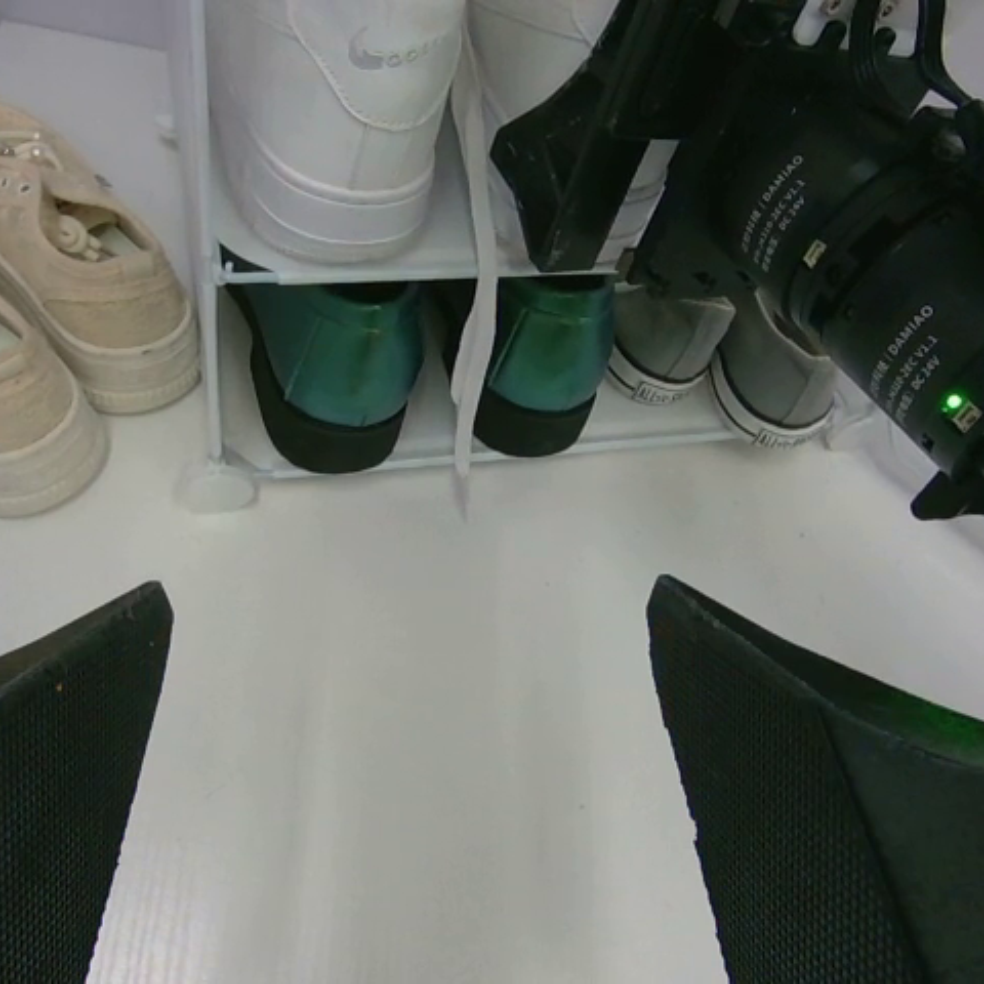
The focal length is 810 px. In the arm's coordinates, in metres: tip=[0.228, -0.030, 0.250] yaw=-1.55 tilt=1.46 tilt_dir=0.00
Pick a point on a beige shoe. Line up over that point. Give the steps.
Beige shoe: at (42, 226)
Where the gripper would land: (310, 837)
Error right in the image ≈ -0.159 m
Error up in the image ≈ 0.269 m
Image right, in the arm's axes = (cos(yaw), sin(yaw)) = (cos(-1.55), sin(-1.55)) = (0.021, -1.000)
Image up, in the arm's axes = (-sin(yaw), cos(yaw)) = (1.000, 0.021)
Move = error right * image right + error up * image up = -0.159 * (0.021, -1.000) + 0.269 * (1.000, 0.021) = (0.266, 0.165) m
Goal = tip + move = (0.228, -0.030) + (0.266, 0.165) = (0.494, 0.135) m
Length of the move = sqrt(0.266^2 + 0.165^2) = 0.313 m
Lined up before moving (within 0.02 m)? 0.313 >= 0.02, so no
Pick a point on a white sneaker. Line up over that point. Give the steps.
White sneaker: at (329, 93)
Where the gripper would land: (310, 837)
Error right in the image ≈ -0.022 m, ignoring height (the point only appears right of the landing spot because of the viewpoint)
Error up in the image ≈ 0.181 m
Image right, in the arm's axes = (cos(yaw), sin(yaw)) = (cos(-1.55), sin(-1.55)) = (0.021, -1.000)
Image up, in the arm's axes = (-sin(yaw), cos(yaw)) = (1.000, 0.021)
Move = error right * image right + error up * image up = -0.022 * (0.021, -1.000) + 0.181 * (1.000, 0.021) = (0.181, 0.026) m
Goal = tip + move = (0.228, -0.030) + (0.181, 0.026) = (0.409, -0.004) m
Length of the move = sqrt(0.181^2 + 0.026^2) = 0.183 m
Lined up before moving (within 0.02 m)? 0.183 >= 0.02, so no
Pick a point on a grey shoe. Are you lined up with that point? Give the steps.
Grey shoe: at (775, 384)
Where the gripper would land: (310, 837)
Error right in the image ≈ 0.244 m
Error up in the image ≈ 0.238 m
Image right, in the arm's axes = (cos(yaw), sin(yaw)) = (cos(-1.55), sin(-1.55)) = (0.021, -1.000)
Image up, in the arm's axes = (-sin(yaw), cos(yaw)) = (1.000, 0.021)
Move = error right * image right + error up * image up = 0.244 * (0.021, -1.000) + 0.238 * (1.000, 0.021) = (0.243, -0.239) m
Goal = tip + move = (0.228, -0.030) + (0.243, -0.239) = (0.471, -0.269) m
Length of the move = sqrt(0.243^2 + (-0.239)^2) = 0.341 m
Lined up (within 0.02 m)? 0.341 >= 0.02, so no
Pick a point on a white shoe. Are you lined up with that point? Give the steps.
White shoe: at (534, 46)
Where the gripper would land: (310, 837)
Error right in the image ≈ 0.044 m
Error up in the image ≈ 0.210 m
Image right, in the arm's axes = (cos(yaw), sin(yaw)) = (cos(-1.55), sin(-1.55)) = (0.021, -1.000)
Image up, in the arm's axes = (-sin(yaw), cos(yaw)) = (1.000, 0.021)
Move = error right * image right + error up * image up = 0.044 * (0.021, -1.000) + 0.210 * (1.000, 0.021) = (0.211, -0.040) m
Goal = tip + move = (0.228, -0.030) + (0.211, -0.040) = (0.439, -0.070) m
Length of the move = sqrt(0.211^2 + (-0.040)^2) = 0.215 m
Lined up (within 0.02 m)? 0.215 >= 0.02, so no
